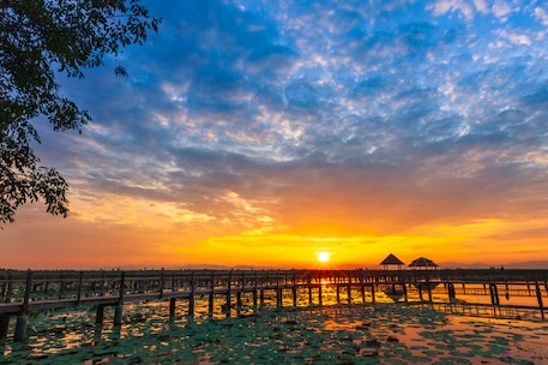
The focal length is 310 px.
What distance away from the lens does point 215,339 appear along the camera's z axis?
12.0 meters

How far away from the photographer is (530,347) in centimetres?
1128

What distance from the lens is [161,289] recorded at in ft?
56.9

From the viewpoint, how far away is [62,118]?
334 inches

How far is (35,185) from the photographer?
838cm

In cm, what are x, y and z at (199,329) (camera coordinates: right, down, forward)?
(-348, 684, 1409)

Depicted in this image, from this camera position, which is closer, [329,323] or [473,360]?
[473,360]

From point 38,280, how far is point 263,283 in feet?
58.8

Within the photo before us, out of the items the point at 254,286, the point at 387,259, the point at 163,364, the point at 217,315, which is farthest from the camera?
the point at 387,259

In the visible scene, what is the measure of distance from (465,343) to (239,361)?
28.0 ft

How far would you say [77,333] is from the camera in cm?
1307

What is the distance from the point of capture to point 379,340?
1223 centimetres

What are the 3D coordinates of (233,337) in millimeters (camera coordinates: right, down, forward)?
(-1678, 6303, 12335)

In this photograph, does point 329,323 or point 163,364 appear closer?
point 163,364

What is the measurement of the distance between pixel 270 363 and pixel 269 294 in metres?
33.7

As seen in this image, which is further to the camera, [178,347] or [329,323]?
[329,323]

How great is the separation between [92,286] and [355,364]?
104 ft

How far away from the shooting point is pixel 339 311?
23284mm

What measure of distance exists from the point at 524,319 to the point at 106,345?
22886 mm

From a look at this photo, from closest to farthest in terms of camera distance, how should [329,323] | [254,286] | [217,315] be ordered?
[329,323] → [217,315] → [254,286]

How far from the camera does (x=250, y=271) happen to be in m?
26.0

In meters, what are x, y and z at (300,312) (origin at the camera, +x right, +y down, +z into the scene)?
(1.81, 9.30, 21.98)

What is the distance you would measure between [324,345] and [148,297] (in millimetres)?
10471
